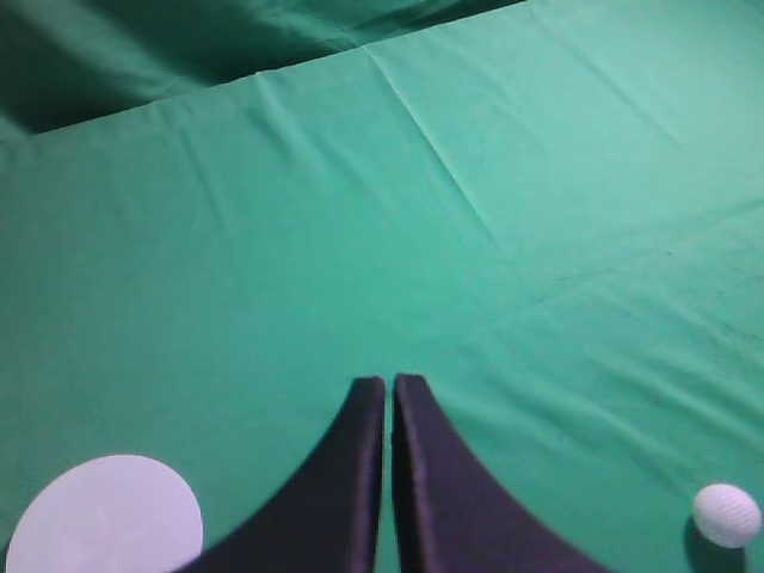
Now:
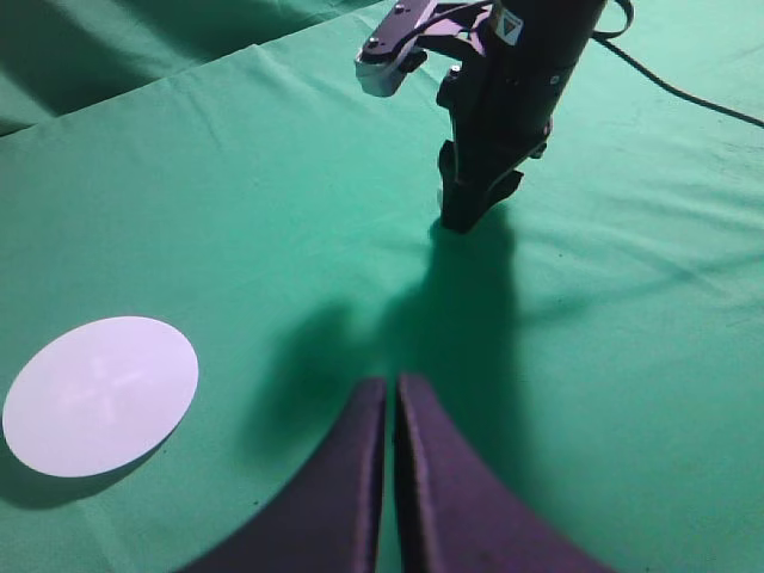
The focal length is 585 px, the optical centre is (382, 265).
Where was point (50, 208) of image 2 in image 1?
[30, 276]
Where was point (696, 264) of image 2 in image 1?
[679, 471]
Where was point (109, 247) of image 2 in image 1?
[100, 345]
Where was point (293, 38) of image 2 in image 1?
[299, 73]
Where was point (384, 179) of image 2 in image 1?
[393, 303]
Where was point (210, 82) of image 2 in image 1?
[207, 121]
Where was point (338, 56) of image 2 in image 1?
[348, 112]
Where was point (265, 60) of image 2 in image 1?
[268, 99]
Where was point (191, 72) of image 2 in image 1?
[186, 101]
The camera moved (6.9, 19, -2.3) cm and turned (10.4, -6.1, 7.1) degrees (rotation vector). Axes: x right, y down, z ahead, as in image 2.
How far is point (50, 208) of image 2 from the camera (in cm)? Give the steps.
Same point in image 1: (30, 276)
Lens distortion: small
Corrected for the turn = (30, 276) rotated by (-10.4, 6.1, -7.1) degrees = (113, 419)
Disparity in y = 419 - 208 = 211 px
Pixels from centre = 419 - 265 = 154 px
Depth = (focal length * move down - pixels from centre * move ahead) / disparity = (585 * 19 - 154 * (-2.3)) / 211 = (11115 - (-354.2)) / 211 = 11469.2 / 211 = 54.4 cm
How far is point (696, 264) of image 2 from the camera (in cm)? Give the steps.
Same point in image 1: (679, 471)
Lens distortion: small
Corrected for the turn = (679, 471) rotated by (-10.4, 6.1, -7.1) degrees = (827, 569)
Disparity in y = 569 - 264 = 305 px
Pixels from centre = 569 - 265 = 304 px
Depth = (focal length * move down - pixels from centre * move ahead) / disparity = (585 * 19 - 304 * (-2.3)) / 305 = (11115 - (-699.2)) / 305 = 11814.2 / 305 = 38.7 cm
